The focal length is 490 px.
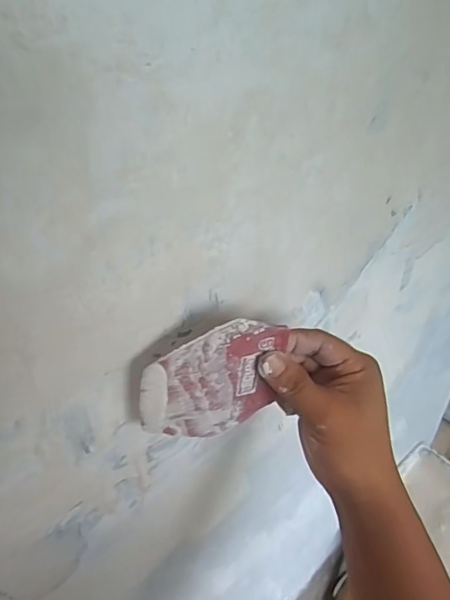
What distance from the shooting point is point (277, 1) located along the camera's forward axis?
0.252 meters

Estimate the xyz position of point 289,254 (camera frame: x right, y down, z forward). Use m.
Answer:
(0.049, -0.035, 0.372)

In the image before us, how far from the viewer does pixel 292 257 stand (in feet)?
1.237

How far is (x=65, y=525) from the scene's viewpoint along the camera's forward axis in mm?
351

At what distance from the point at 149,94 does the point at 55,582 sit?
0.355 metres

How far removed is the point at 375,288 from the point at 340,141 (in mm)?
199

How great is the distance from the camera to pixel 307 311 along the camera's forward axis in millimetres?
430

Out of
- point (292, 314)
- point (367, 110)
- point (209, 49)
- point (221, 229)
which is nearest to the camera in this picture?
point (209, 49)

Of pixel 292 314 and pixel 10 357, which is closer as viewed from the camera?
pixel 10 357

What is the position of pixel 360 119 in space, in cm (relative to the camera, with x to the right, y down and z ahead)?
(9.7, -12.9, 34.6)

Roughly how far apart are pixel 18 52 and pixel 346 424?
27.7cm

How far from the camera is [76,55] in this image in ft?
0.661

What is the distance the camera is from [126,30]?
209mm

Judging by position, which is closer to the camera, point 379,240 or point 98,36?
point 98,36

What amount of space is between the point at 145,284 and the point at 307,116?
149 millimetres

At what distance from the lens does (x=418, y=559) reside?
0.323 m

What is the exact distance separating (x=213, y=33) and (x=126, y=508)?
342mm

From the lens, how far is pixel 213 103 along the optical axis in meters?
0.256

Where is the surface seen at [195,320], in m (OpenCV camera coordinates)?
(-0.020, 0.014, 0.336)

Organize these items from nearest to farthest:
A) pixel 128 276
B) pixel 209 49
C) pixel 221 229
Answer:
pixel 209 49
pixel 128 276
pixel 221 229

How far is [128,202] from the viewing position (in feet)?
0.829

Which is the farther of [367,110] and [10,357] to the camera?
[367,110]

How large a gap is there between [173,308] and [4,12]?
0.185 m
